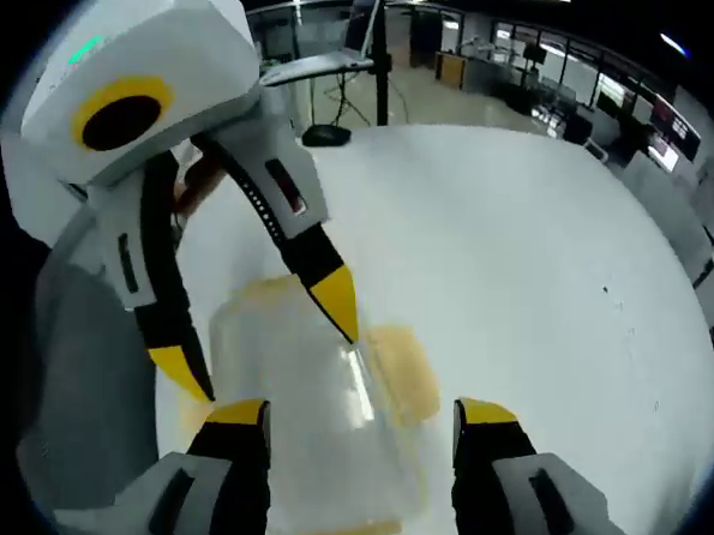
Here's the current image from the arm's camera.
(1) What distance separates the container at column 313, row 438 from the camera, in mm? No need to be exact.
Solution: 173 millimeters
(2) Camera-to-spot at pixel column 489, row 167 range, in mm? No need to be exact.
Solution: 408 millimeters
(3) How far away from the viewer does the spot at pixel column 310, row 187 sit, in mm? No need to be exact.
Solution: 109 millimeters
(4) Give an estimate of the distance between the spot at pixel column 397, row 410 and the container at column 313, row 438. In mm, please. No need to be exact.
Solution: 74 millimeters
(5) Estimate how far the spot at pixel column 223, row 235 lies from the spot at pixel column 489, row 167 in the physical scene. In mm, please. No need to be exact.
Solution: 464 millimeters
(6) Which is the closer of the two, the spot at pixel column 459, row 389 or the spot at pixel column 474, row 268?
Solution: The spot at pixel column 459, row 389
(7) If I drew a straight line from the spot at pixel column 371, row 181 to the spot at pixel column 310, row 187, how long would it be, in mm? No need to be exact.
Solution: 284 millimeters
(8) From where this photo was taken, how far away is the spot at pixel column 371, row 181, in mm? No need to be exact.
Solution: 374 millimeters
